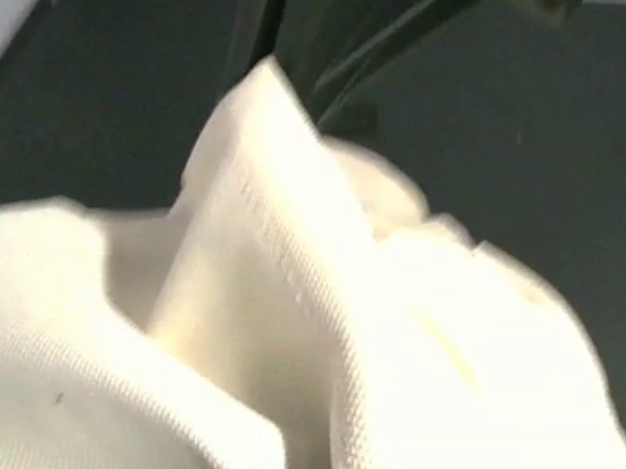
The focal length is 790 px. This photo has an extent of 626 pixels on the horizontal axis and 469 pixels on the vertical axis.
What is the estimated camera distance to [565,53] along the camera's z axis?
2.352 ft

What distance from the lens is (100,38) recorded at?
0.86m

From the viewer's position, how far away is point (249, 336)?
13.0cm

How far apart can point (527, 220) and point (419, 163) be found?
112 millimetres

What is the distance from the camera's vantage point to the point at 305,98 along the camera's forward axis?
0.606 ft

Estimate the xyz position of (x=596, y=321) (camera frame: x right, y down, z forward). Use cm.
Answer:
(21.3, 6.6, 56.7)

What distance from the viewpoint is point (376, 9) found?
7.17 inches

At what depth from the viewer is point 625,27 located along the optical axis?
0.72 m

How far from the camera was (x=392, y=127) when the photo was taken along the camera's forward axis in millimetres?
712

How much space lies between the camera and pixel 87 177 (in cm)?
75.8

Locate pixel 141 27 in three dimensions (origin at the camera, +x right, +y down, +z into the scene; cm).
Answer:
(-17.5, -21.7, 86.0)

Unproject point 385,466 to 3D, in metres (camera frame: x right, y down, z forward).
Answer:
(0.009, 0.028, 0.096)

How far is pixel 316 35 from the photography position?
6.78 inches
